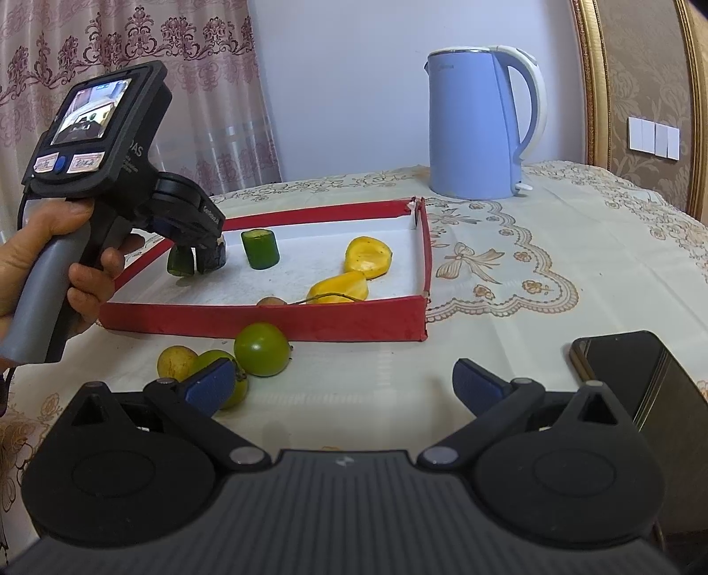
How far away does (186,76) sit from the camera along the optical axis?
3.183ft

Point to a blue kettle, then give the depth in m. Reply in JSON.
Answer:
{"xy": [480, 126], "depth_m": 0.401}

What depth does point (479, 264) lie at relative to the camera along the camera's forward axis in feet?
0.919

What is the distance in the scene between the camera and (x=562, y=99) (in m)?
0.708

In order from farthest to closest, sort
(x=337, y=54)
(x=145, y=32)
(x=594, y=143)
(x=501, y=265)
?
(x=337, y=54), (x=145, y=32), (x=594, y=143), (x=501, y=265)

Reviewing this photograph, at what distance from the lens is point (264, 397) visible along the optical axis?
184 mm

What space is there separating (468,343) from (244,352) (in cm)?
13.9

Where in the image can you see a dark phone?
[637,381]

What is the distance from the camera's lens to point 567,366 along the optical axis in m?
0.163

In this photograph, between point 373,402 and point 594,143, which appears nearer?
point 373,402

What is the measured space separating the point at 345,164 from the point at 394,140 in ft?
0.769

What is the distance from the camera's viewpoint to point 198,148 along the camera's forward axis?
1116 millimetres

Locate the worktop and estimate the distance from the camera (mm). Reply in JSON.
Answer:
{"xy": [553, 248], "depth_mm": 287}

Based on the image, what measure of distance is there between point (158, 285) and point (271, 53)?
1262mm

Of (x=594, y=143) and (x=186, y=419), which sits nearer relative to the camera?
(x=186, y=419)

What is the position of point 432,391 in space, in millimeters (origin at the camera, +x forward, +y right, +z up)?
(171, 49, -61)

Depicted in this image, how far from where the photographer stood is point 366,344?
21.4cm

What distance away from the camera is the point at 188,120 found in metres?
1.033

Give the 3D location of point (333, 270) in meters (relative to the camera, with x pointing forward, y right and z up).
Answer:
(0.309, -0.010, 0.011)

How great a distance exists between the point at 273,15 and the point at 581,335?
150.9cm
